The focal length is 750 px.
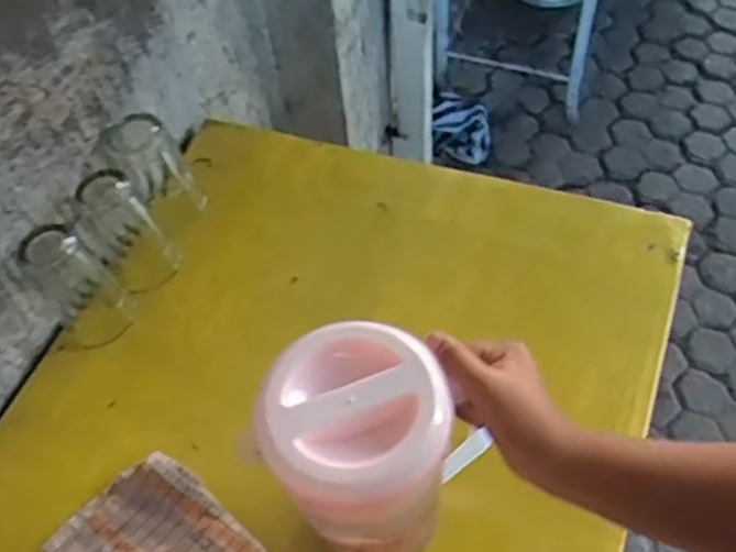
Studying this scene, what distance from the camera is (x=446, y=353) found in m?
0.51

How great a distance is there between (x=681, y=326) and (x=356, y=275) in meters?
1.12

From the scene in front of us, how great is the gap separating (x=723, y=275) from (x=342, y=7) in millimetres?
1165

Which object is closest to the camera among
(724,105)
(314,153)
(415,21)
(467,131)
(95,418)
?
(95,418)

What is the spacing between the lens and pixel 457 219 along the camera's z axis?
0.84 m

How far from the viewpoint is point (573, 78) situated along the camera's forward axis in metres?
1.94

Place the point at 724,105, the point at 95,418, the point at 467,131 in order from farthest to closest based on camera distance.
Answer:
the point at 724,105
the point at 467,131
the point at 95,418

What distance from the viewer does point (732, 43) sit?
2417mm

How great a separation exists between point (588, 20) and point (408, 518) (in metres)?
1.56

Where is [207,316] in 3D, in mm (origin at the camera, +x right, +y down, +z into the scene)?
(-175, 44, 816)

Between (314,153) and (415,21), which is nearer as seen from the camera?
(314,153)

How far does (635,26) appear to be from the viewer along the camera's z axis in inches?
94.58

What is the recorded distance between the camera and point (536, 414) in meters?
0.49

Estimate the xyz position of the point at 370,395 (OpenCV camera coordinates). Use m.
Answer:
(0.001, 0.077, 0.485)

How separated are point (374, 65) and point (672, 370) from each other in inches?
36.61

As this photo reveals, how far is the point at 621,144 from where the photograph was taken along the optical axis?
205.8cm

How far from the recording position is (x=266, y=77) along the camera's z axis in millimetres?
1191

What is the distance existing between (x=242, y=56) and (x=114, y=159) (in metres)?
0.34

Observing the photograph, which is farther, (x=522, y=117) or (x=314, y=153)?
(x=522, y=117)

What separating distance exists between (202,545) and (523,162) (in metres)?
1.58

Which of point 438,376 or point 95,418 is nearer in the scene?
point 438,376

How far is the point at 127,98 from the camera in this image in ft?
2.79

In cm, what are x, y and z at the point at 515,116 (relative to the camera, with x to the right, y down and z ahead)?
(42.1, -45.7, 213.7)
